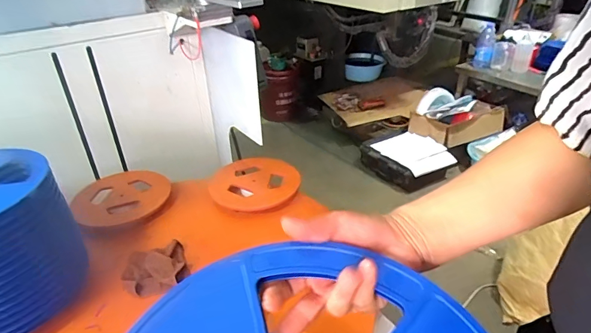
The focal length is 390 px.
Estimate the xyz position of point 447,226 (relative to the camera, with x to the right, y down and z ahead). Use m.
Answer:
(0.134, 0.053, 0.347)

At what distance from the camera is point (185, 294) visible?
0.328 meters

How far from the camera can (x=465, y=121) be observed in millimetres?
2129

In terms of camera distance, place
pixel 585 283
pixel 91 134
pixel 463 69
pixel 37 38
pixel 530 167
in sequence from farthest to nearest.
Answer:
pixel 463 69 → pixel 91 134 → pixel 37 38 → pixel 530 167 → pixel 585 283

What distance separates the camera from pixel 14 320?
76.5 cm

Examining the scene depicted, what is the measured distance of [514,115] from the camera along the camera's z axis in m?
2.247

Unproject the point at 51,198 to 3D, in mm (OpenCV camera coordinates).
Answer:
(-492, 64, 792)

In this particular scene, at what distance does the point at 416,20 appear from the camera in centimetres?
255.7

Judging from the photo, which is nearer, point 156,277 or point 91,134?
point 156,277

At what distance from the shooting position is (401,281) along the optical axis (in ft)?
1.042

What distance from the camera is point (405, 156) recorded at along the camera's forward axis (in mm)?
2063

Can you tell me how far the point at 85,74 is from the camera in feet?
3.910

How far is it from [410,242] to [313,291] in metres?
0.098

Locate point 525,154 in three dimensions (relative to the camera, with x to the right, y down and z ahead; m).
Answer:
(0.201, -0.010, 0.343)

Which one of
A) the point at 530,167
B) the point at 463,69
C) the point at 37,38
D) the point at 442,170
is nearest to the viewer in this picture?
the point at 530,167

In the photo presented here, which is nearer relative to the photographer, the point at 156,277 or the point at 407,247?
the point at 407,247

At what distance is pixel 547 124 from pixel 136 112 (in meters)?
1.260

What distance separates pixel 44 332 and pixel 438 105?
6.711ft

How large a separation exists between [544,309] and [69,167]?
1597mm

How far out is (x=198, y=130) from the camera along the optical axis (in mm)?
1537

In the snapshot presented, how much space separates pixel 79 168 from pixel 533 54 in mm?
2324

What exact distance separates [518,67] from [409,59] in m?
0.619
